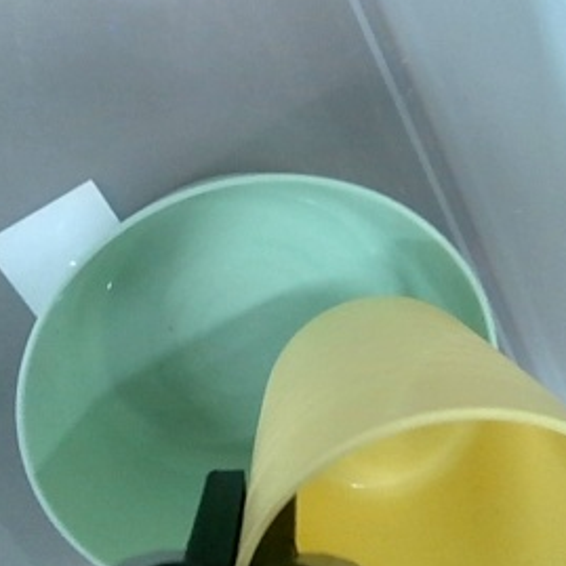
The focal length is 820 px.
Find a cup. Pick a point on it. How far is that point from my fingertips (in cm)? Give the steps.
Where the fingertips would meet: pixel (249, 519), depth: about 16.4 cm
Cup: pixel (152, 354), depth: about 22.9 cm
Forward = object depth - fingertip depth = 22.9 - 16.4 = 6.5 cm
Right of the fingertips: about -3.1 cm
Down from the fingertips: about -2.2 cm
Straight-line distance = sqrt(forward^2 + right^2 + down^2) = sqrt(6.5^2 + (-3.1)^2 + (-2.2)^2) = 7.5 cm
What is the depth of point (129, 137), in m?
0.23
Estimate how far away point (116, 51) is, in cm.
21.7
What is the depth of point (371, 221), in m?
0.23
